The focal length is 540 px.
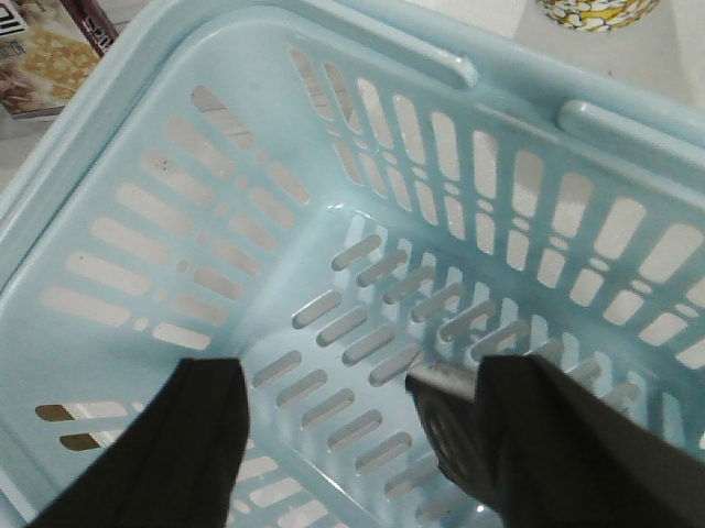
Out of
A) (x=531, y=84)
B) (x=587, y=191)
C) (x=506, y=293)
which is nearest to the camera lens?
(x=531, y=84)

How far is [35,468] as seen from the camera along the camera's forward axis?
207mm

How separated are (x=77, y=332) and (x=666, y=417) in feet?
0.998

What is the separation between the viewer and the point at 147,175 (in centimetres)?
25.3

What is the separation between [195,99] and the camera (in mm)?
253

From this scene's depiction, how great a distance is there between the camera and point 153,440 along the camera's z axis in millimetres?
84

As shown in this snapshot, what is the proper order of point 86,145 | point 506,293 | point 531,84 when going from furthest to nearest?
point 506,293, point 86,145, point 531,84

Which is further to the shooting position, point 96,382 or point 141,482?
point 96,382

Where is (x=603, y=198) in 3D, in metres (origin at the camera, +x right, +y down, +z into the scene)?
(0.091, -0.019, 0.195)

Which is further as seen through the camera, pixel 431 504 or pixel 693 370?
pixel 431 504

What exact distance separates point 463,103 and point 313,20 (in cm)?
7.2

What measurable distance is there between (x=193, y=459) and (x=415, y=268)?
0.281m

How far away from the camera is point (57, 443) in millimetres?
225

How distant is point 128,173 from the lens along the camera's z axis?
24.5 cm

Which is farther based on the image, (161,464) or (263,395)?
(263,395)

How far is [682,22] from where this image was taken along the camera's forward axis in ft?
1.178

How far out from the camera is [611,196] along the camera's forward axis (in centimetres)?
19.0

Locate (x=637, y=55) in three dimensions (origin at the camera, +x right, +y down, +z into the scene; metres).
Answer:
(0.190, -0.129, 0.361)

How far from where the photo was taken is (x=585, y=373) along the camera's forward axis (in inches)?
12.14

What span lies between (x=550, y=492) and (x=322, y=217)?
0.308m

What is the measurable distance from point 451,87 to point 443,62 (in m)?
0.013

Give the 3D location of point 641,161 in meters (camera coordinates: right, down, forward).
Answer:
(0.090, -0.028, 0.169)

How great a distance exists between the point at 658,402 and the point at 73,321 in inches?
11.91
